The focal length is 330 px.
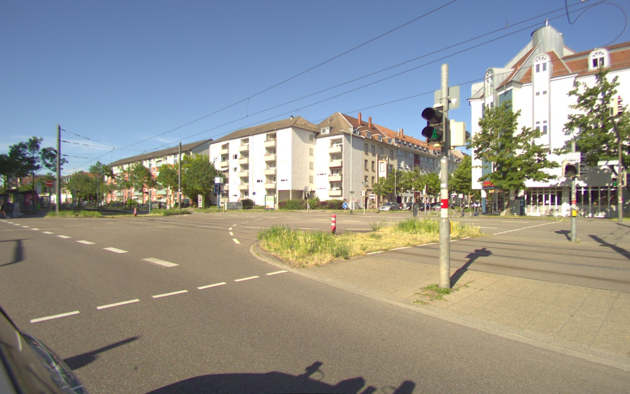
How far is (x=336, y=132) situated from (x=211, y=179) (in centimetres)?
2452

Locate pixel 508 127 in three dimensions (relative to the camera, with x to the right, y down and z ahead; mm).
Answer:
(16870, -5651, 27782)

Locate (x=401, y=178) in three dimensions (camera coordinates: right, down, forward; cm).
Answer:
(1836, -339, 6572)

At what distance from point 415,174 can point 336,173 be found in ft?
64.0

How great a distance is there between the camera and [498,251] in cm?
902

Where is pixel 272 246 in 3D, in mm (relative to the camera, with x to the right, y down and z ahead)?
(-1042, 1369, 9107)

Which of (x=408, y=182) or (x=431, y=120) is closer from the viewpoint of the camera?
(x=431, y=120)

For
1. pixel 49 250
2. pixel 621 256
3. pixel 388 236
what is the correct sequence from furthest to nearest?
pixel 388 236
pixel 49 250
pixel 621 256

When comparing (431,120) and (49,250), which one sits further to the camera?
(49,250)

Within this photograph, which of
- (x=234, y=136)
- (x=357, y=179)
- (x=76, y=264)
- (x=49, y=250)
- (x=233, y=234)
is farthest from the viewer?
(x=234, y=136)

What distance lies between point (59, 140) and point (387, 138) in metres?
65.3

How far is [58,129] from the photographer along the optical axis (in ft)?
99.6

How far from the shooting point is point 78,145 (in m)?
31.6

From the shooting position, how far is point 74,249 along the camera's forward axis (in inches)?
399

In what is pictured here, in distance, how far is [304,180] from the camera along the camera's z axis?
62.5 meters

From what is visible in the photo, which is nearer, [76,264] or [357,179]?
[76,264]

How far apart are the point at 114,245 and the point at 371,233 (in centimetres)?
965

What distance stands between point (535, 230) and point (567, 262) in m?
10.1

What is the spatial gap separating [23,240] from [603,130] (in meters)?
38.9

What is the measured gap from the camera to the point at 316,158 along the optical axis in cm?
6488

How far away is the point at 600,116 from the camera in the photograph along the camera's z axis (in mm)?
28840

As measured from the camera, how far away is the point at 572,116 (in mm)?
29790

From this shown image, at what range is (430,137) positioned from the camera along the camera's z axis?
16.2ft
